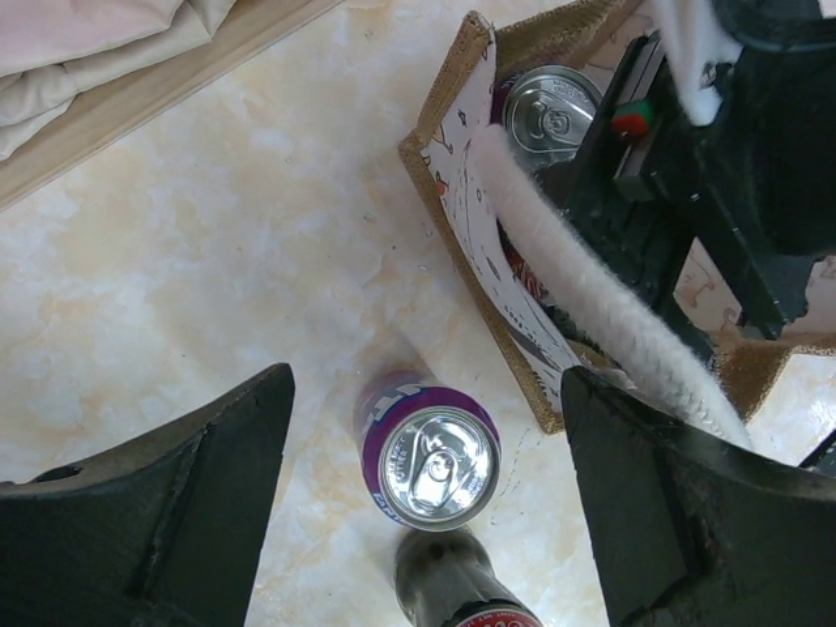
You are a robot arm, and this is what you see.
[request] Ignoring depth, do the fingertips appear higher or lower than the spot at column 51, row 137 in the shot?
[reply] In the shot, the fingertips appear lower than the spot at column 51, row 137.
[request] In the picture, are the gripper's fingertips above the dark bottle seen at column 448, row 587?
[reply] Yes.
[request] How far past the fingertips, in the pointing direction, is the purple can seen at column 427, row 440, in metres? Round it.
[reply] Looks like 0.02 m.
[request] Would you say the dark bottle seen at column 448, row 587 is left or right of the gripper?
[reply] Right, I think.
